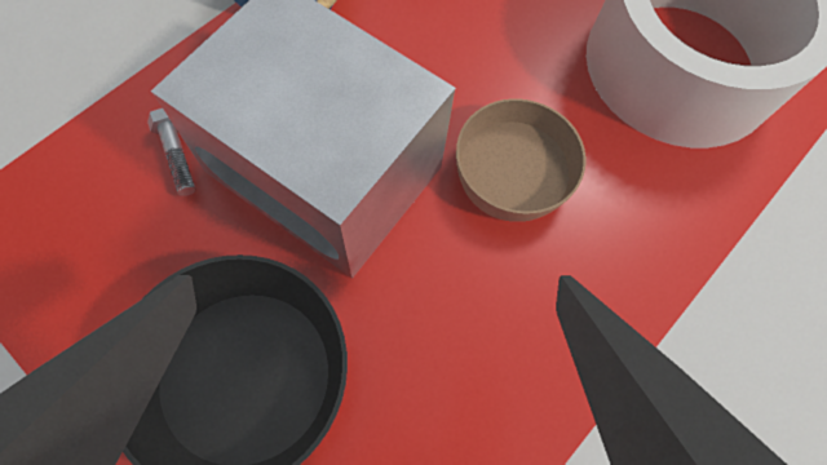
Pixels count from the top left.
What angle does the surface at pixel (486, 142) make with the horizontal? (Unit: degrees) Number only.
0
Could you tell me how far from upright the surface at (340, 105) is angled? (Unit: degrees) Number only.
90
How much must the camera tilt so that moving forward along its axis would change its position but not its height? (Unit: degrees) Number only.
69
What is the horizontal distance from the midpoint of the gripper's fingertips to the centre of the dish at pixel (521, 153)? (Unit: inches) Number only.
4.0
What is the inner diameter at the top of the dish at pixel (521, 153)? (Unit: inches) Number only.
2.2
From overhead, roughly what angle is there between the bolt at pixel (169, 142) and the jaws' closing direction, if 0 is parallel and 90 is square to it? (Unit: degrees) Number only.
67
